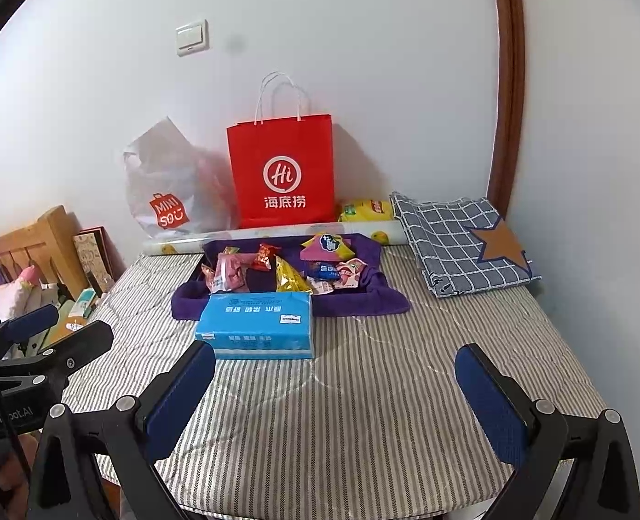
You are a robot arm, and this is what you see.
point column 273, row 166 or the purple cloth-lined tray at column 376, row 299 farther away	point column 273, row 166
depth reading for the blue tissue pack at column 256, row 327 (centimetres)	34.7
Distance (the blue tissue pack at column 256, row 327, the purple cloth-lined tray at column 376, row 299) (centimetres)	18.6
